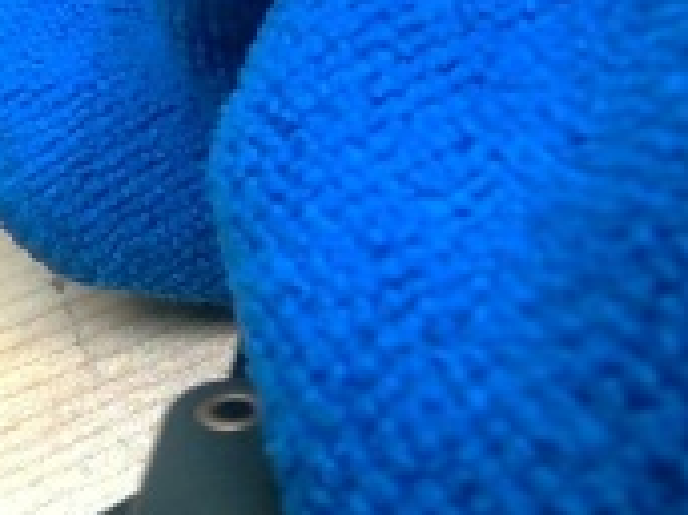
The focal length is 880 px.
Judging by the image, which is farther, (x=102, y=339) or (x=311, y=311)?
(x=102, y=339)

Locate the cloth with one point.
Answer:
(601, 243)

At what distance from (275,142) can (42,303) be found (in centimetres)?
6.2

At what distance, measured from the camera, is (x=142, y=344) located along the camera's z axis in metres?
0.115

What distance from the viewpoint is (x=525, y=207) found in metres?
0.060

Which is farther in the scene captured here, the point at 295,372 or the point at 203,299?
the point at 203,299

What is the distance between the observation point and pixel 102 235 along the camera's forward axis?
99mm

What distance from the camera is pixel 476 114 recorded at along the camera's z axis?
0.208ft

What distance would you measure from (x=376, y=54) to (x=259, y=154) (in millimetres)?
12

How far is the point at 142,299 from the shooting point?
0.118m

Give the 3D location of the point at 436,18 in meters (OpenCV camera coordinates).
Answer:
(0.007, -0.018, 0.065)

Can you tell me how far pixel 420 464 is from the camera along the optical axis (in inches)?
2.27

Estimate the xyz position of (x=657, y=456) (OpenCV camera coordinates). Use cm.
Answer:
(1.8, 1.1, 4.9)

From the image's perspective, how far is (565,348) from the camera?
0.180ft

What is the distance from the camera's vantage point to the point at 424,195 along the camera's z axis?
6.3 cm

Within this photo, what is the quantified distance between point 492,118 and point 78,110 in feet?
0.179
